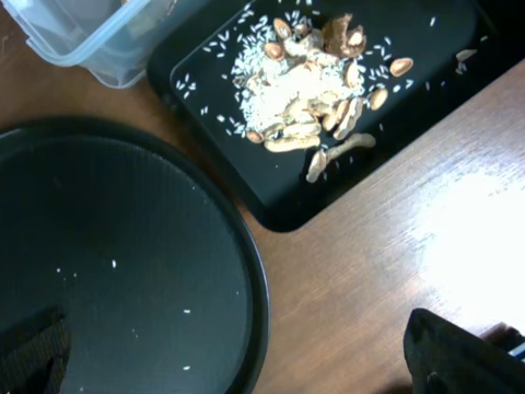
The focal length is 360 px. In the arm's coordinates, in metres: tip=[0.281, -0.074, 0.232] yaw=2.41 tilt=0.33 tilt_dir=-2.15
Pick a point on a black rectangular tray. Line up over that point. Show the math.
Black rectangular tray: pixel (494, 26)
Where the gripper would land: (249, 210)
Gap right in the image: about 0.205 m
Gap up in the image: about 0.156 m
Image right, in the arm's axes = (cos(yaw), sin(yaw)) = (cos(2.41), sin(2.41)) = (-0.744, 0.668)
Image up, in the arm's axes = (-sin(yaw), cos(yaw)) = (-0.668, -0.744)
Move = gap right * image right + gap up * image up = 0.205 * (-0.744, 0.668) + 0.156 * (-0.668, -0.744) = (-0.257, 0.021) m
Target = tip + move = (0.281, -0.074) + (-0.257, 0.021) = (0.024, -0.053) m
Distance to move = sqrt((-0.257)^2 + 0.021^2) = 0.258 m
Already lined up (within 0.02 m)? 0.258 >= 0.02, so no
